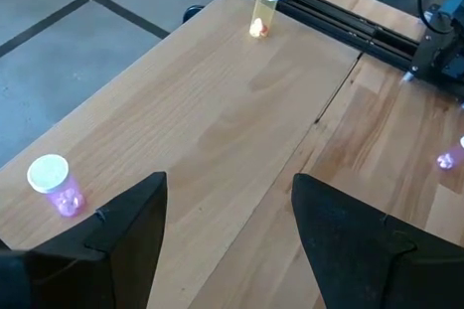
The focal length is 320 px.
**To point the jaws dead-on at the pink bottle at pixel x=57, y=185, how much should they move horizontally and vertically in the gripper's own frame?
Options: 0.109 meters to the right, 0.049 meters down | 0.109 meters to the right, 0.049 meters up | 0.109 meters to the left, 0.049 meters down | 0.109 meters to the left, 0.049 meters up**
0.109 meters to the left, 0.049 meters down

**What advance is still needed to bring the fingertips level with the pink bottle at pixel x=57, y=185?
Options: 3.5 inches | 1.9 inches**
3.5 inches

